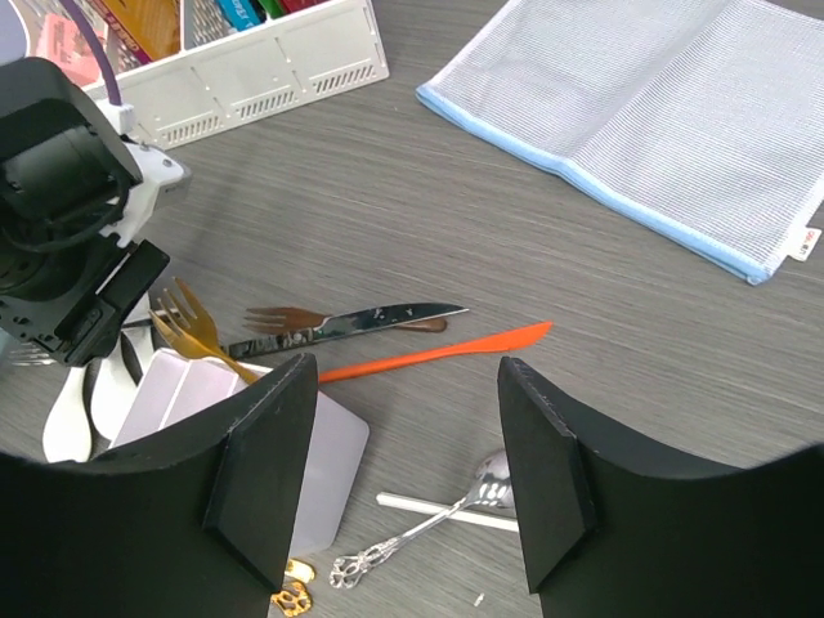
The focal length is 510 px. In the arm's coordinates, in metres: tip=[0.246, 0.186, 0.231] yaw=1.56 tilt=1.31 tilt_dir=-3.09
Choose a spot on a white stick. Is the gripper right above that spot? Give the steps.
White stick: pixel (390, 501)
Going straight down, the gripper lands at: (481, 464)
Error right in the image ~ -0.062 m
Error up in the image ~ -0.023 m
Image right, in the arm's axes = (cos(yaw), sin(yaw)) = (cos(1.56), sin(1.56)) = (0.011, 1.000)
Image up, in the arm's axes = (-sin(yaw), cos(yaw)) = (-1.000, 0.011)
Move = error right * image right + error up * image up = -0.062 * (0.011, 1.000) + (-0.023) * (-1.000, 0.011) = (0.022, -0.062) m
Goal = tip + move = (0.246, 0.186) + (0.022, -0.062) = (0.268, 0.124) m
Distance to move = sqrt(0.022**2 + (-0.062)**2) = 0.066 m
Lined up (within 0.02 m)? 0.066 >= 0.02, so no
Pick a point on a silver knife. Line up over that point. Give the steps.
Silver knife: pixel (379, 318)
Going straight down, the gripper lands at: (481, 464)
Error right in the image ~ -0.069 m
Error up in the image ~ 0.106 m
Image right, in the arm's axes = (cos(yaw), sin(yaw)) = (cos(1.56), sin(1.56)) = (0.011, 1.000)
Image up, in the arm's axes = (-sin(yaw), cos(yaw)) = (-1.000, 0.011)
Move = error right * image right + error up * image up = -0.069 * (0.011, 1.000) + 0.106 * (-1.000, 0.011) = (-0.107, -0.068) m
Goal = tip + move = (0.246, 0.186) + (-0.107, -0.068) = (0.139, 0.118) m
Distance to move = sqrt((-0.107)**2 + (-0.068)**2) = 0.127 m
Lined up to begin with (within 0.02 m)? 0.127 >= 0.02, so no
